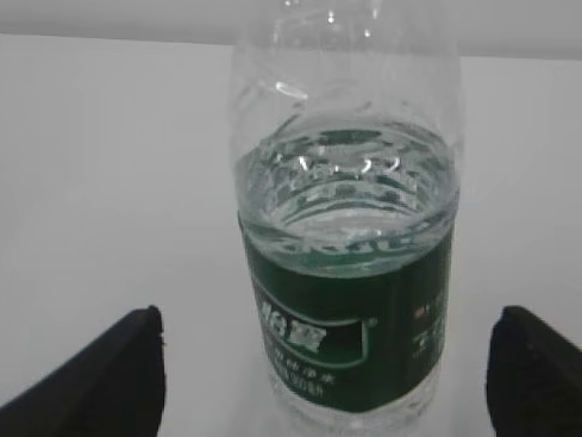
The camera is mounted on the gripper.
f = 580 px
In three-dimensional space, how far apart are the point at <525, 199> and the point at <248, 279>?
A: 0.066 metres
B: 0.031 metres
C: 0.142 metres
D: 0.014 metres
C
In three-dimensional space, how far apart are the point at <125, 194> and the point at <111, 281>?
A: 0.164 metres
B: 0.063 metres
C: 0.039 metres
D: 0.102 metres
B
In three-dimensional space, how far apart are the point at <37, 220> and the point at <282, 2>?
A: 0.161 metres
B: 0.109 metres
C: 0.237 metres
C
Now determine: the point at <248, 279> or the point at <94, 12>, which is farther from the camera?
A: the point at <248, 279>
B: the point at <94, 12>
B
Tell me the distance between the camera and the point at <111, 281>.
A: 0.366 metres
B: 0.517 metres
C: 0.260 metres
C
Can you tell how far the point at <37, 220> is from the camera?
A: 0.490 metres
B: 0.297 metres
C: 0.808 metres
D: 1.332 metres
B
